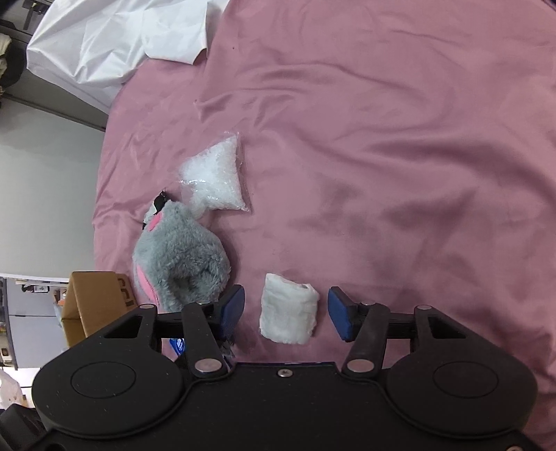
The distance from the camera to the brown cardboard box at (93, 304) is 10 inches.
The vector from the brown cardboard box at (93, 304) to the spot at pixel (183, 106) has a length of 11 inches.
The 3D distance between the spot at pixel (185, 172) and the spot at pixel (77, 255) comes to 51 inches.
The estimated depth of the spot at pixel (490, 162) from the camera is 5 inches.
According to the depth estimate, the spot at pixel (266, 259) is 8 inches from the camera.
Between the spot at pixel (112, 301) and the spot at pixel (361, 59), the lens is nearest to the spot at pixel (361, 59).
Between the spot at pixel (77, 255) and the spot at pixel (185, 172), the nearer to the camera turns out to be the spot at pixel (185, 172).
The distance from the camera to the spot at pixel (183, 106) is 12 inches.
